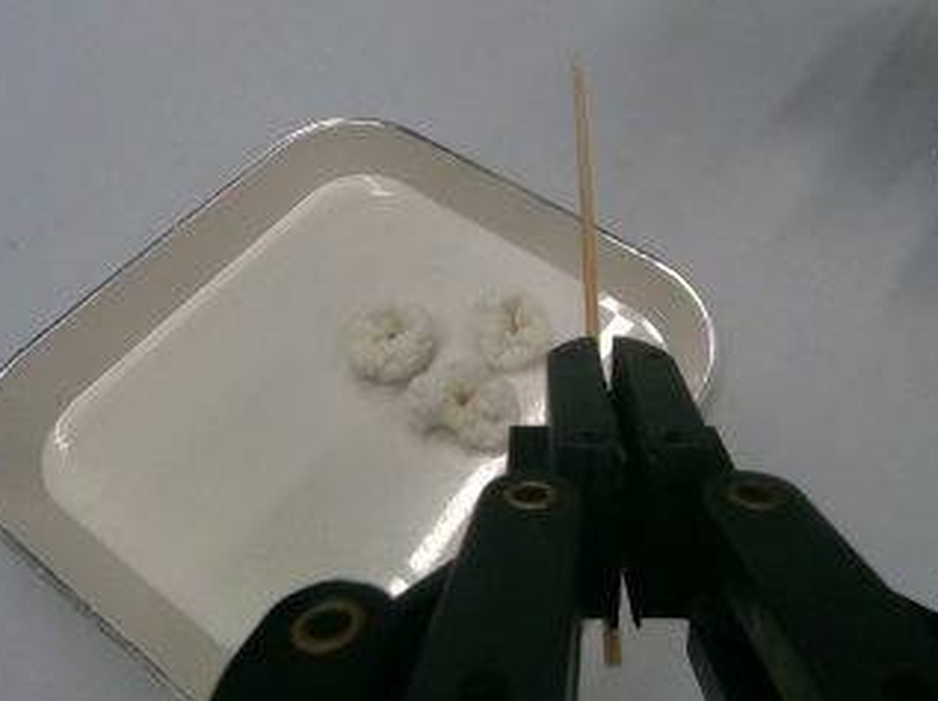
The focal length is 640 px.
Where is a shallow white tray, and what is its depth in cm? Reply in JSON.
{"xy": [196, 471], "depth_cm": 16.7}
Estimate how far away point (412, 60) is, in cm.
25.3
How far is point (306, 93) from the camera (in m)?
0.242
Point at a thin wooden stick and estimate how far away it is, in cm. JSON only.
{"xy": [578, 81], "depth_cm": 24.4}
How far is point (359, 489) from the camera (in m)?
0.166
